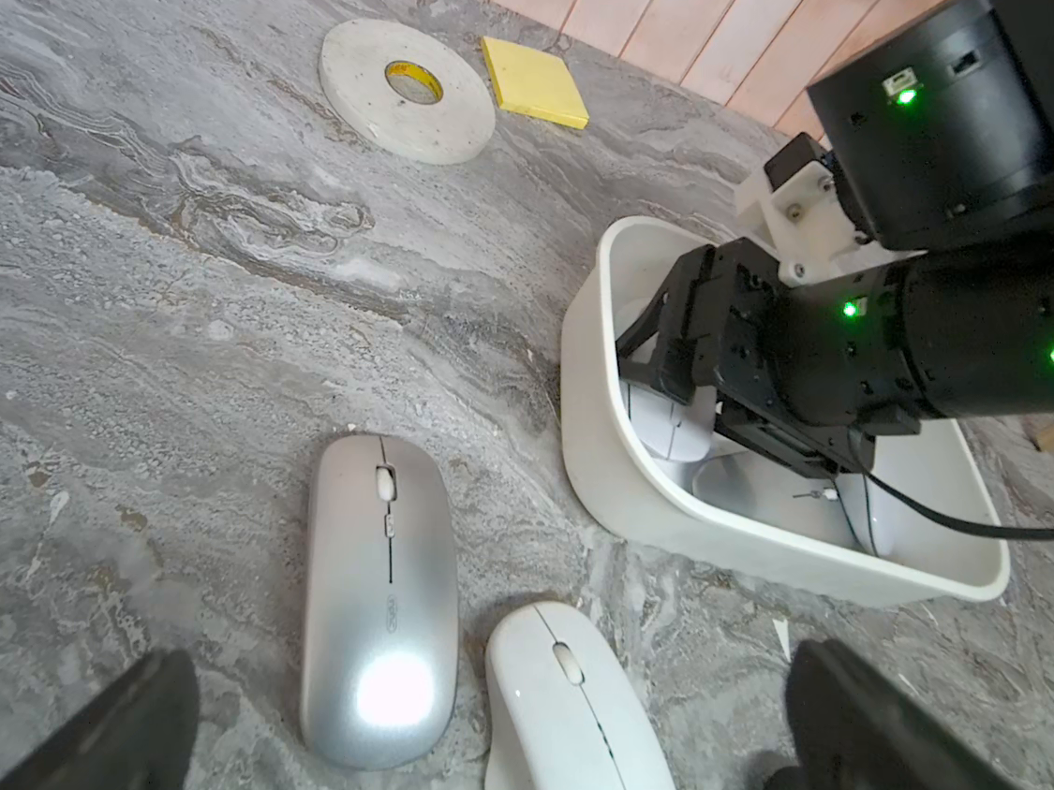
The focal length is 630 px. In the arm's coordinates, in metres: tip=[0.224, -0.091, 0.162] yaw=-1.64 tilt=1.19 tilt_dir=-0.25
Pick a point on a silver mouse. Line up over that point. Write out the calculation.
Silver mouse: at (378, 590)
Spot straight below the gripper: (302, 770)
Error right in the picture ≈ 0.013 m
Error up in the picture ≈ 0.047 m
Picture right, in the arm's axes = (cos(yaw), sin(yaw)) = (cos(-1.64), sin(-1.64)) = (-0.069, -0.998)
Picture up, in the arm's axes = (-sin(yaw), cos(yaw)) = (0.998, -0.069)
Move = error right * picture right + error up * picture up = 0.013 * (-0.069, -0.998) + 0.047 * (0.998, -0.069) = (0.046, -0.016) m
Goal = tip + move = (0.224, -0.091) + (0.046, -0.016) = (0.270, -0.107) m
Length of the move = sqrt(0.046^2 + (-0.016)^2) = 0.049 m
Lined up before moving (within 0.02 m)? 0.049 >= 0.02, so no
